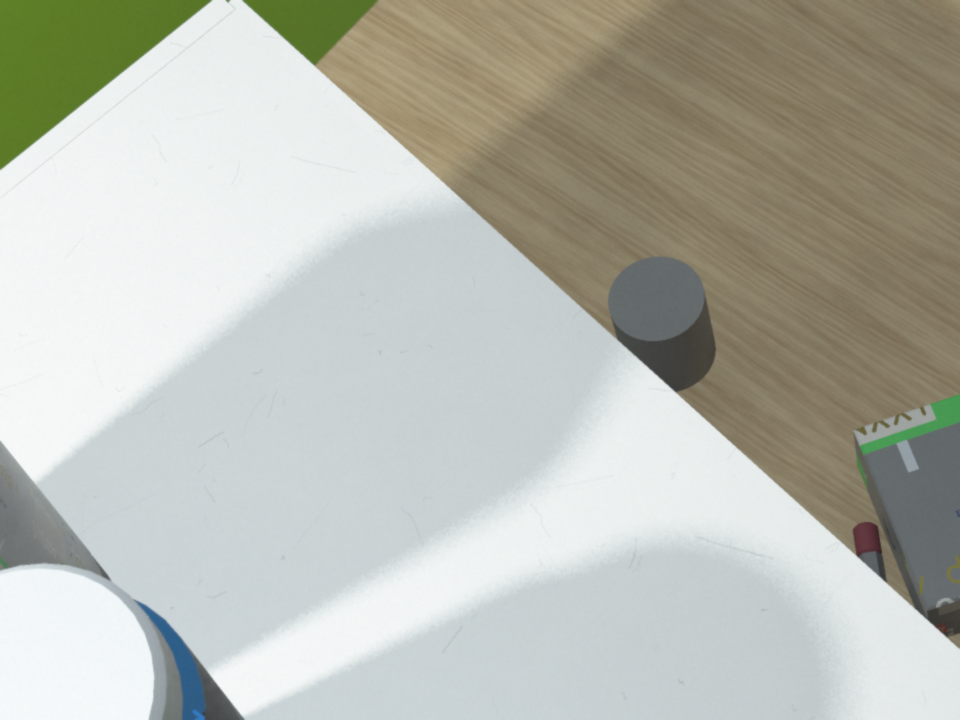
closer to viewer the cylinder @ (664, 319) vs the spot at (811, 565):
The spot at (811, 565).
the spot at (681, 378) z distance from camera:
34.9 inches.
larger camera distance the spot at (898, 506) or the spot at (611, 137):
The spot at (611, 137).
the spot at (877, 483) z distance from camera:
32.7 inches.
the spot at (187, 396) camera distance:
25.8 inches.
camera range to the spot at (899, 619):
23.2 inches.
